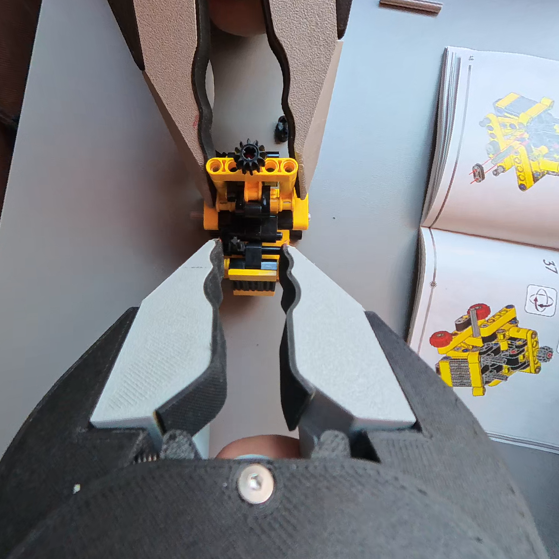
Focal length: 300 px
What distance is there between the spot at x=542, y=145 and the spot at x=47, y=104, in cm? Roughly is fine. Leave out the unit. 31
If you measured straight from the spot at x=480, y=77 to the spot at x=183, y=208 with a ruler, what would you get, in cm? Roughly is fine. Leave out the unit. 20
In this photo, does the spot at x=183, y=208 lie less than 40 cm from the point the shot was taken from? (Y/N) Y
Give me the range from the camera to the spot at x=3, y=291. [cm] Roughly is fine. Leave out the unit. 18
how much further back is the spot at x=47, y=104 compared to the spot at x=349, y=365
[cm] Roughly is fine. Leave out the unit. 11
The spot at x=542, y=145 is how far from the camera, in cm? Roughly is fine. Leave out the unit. 18
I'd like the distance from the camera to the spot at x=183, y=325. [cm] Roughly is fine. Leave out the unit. 9
